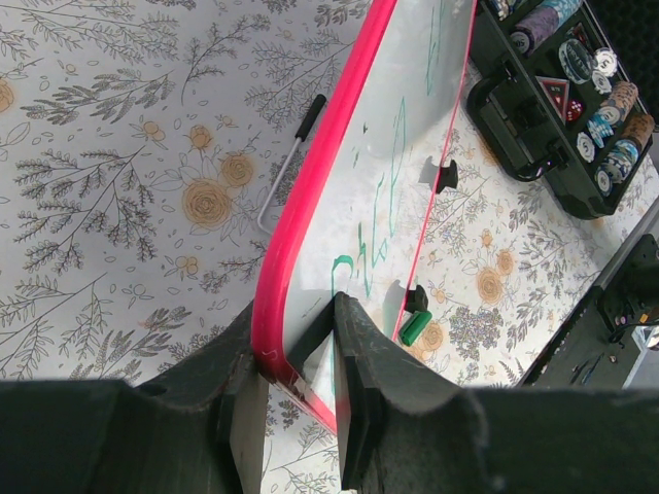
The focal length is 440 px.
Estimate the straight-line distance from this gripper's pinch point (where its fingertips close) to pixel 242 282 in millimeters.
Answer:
215

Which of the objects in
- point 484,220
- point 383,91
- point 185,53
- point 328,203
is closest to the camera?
point 328,203

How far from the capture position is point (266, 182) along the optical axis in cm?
38.1

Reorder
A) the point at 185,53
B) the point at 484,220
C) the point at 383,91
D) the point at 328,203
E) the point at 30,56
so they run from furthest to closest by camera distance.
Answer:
the point at 484,220, the point at 185,53, the point at 30,56, the point at 383,91, the point at 328,203

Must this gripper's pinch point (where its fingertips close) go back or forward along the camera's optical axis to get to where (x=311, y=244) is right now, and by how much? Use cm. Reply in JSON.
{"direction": "back", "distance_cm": 3.9}

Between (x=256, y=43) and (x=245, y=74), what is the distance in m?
0.036

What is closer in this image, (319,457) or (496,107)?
(319,457)

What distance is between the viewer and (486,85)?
1.739 ft

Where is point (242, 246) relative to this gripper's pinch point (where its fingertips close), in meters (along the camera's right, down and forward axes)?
(-0.064, -0.021, 0.211)

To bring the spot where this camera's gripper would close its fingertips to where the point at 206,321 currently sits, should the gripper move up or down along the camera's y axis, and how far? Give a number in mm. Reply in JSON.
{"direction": "down", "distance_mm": 37}

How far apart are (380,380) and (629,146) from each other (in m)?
0.677

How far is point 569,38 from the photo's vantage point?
1.932 ft

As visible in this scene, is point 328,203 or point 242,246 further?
point 242,246

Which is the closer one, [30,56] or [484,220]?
[30,56]

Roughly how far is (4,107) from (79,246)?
0.105m

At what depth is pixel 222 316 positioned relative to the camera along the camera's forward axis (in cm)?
34.1

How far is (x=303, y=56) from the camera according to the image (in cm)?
42.5

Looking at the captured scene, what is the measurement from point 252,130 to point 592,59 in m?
0.502

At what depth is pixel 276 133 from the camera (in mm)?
395

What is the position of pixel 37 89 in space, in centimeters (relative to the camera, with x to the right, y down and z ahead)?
(-20.5, -11.1, 30.1)

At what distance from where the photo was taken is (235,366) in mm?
85

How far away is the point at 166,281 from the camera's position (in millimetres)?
324

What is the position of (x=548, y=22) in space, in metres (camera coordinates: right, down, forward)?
(0.269, -0.277, 0.554)

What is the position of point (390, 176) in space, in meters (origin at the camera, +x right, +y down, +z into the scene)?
(0.026, -0.030, 0.190)

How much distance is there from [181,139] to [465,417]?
35.2 centimetres

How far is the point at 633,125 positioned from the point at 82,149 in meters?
0.689

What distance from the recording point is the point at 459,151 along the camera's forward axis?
518mm
